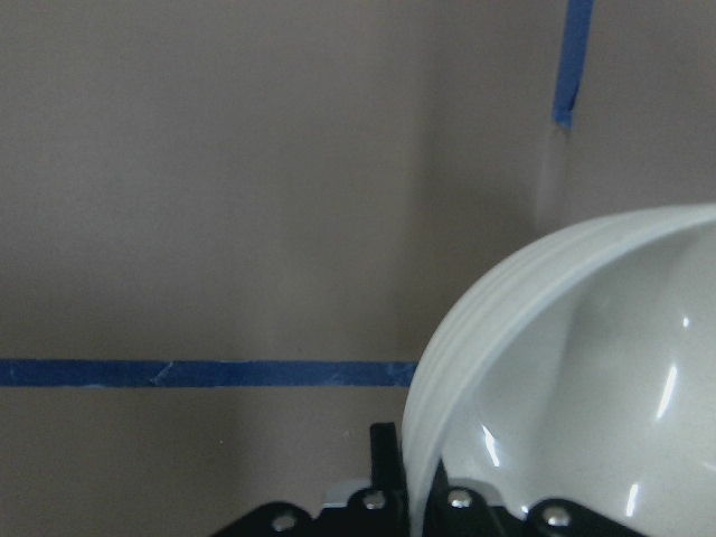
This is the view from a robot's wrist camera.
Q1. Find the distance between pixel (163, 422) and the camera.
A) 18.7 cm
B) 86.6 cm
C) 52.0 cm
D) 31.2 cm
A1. A) 18.7 cm

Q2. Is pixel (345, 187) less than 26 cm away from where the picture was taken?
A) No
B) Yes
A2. B) Yes

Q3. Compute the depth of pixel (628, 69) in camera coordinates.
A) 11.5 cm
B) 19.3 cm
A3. B) 19.3 cm

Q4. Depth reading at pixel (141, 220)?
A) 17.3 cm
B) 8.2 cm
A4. A) 17.3 cm

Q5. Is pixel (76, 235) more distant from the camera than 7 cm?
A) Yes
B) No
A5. A) Yes

